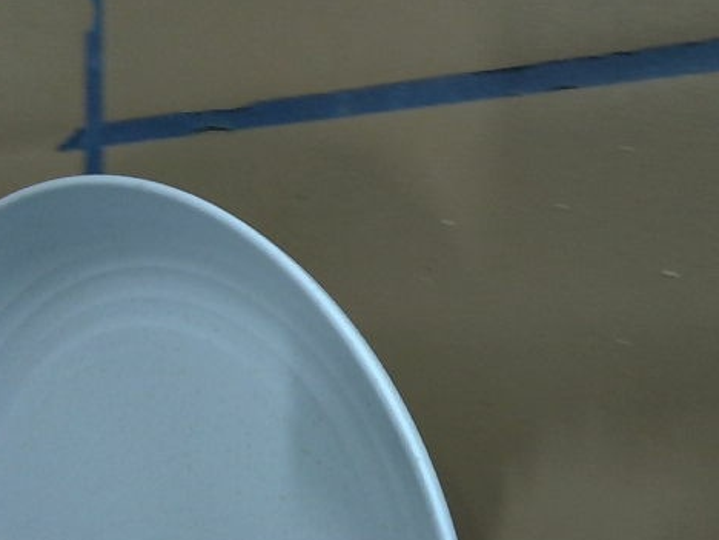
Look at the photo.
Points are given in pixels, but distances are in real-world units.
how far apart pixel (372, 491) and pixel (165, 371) Approx. 7.1 cm
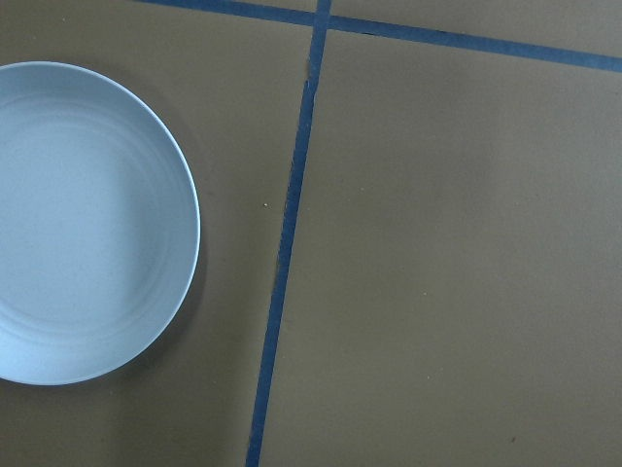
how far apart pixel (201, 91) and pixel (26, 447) Approx. 30.9 cm
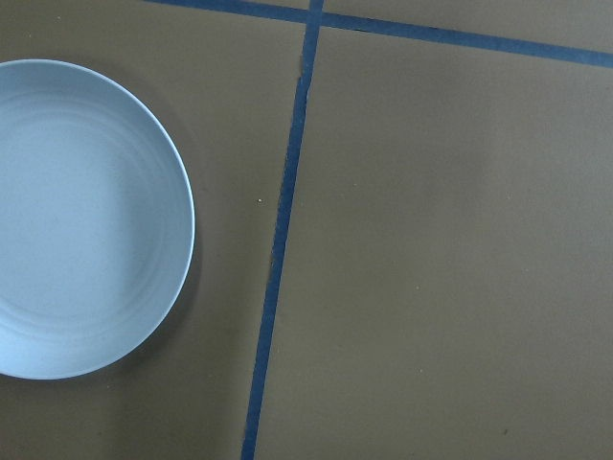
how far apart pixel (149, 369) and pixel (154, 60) Approx. 23.7 cm
